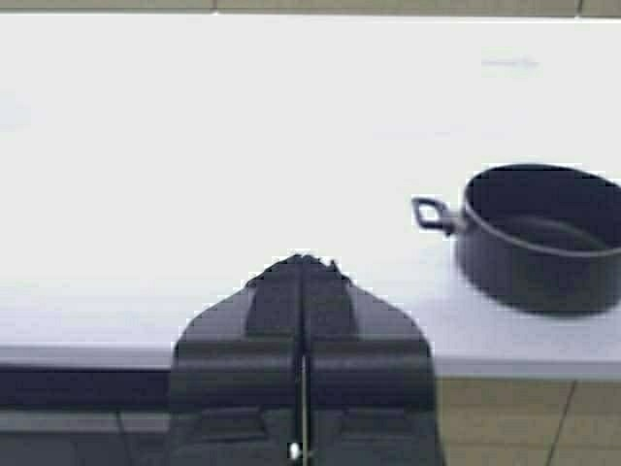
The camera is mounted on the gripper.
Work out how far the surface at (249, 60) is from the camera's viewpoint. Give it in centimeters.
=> 110.3cm
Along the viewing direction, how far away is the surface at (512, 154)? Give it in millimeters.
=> 1130mm
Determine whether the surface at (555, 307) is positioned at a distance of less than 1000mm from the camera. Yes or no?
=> yes
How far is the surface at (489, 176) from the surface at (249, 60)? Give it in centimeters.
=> 47.0cm
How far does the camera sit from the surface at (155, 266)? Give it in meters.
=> 0.840m
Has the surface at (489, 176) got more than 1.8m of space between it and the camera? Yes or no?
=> no
